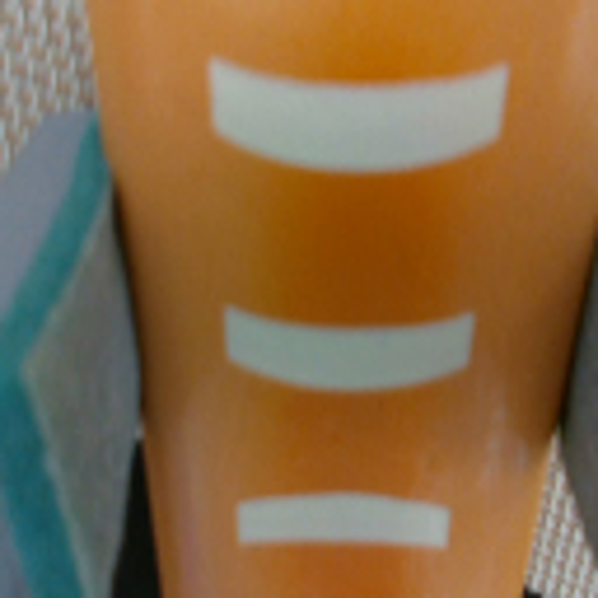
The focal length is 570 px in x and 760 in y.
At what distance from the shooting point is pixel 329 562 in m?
0.069

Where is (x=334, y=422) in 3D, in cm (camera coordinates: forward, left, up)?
(6.1, -0.4, -0.9)

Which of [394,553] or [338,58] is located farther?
[394,553]

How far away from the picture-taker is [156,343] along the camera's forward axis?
64 mm

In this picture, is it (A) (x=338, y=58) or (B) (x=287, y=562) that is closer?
(A) (x=338, y=58)

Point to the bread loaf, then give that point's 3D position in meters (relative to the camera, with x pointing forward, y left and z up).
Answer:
(338, 306), at (0.055, -0.004, 0.000)

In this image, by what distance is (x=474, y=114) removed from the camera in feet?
0.160

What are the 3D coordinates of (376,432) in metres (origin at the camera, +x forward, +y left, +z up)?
(0.061, -0.008, -0.010)

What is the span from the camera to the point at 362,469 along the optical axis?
0.063 meters

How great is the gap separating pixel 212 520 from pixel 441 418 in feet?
0.096

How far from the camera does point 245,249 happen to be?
0.054 m

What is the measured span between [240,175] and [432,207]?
17 millimetres

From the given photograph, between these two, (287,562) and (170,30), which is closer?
(170,30)

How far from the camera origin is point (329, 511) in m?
0.066

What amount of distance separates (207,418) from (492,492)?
34mm

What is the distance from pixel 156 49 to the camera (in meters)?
0.050

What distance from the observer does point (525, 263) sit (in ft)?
0.184

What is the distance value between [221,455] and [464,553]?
3.2 centimetres
